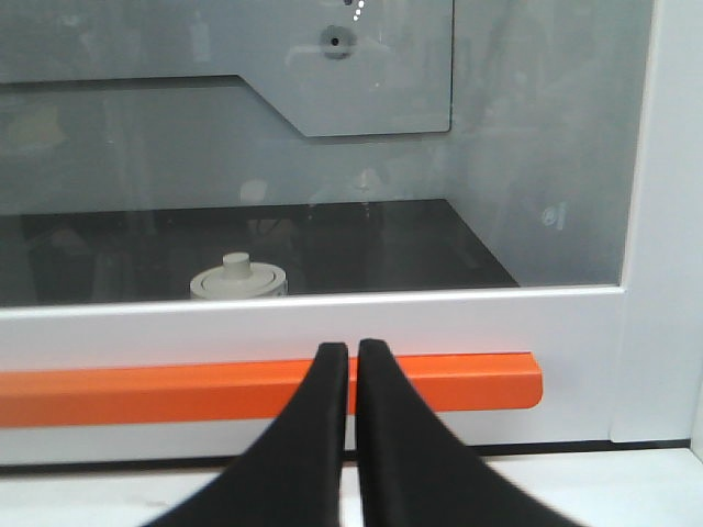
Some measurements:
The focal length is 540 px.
Tell me the distance from the viewpoint to pixel (525, 312). [cm] No need to be exact.
32 cm
Quick one: depth of pixel (294, 361)? [cm] No need to be exact.
33 cm
What's the depth of pixel (285, 392) in this frame? [cm] No need to be exact.
31 cm
Which one is farther, camera-wise: pixel (36, 417) or pixel (271, 108)?
pixel (271, 108)
How far is pixel (294, 361) away from pixel (285, 392)? [cm] No need to be exact.
2 cm
What is the distance between the camera and pixel (214, 474)? [cm] No need to be exact.
33 cm
what is distance of pixel (590, 425) to the camera
[cm] No need to be exact.
35 cm
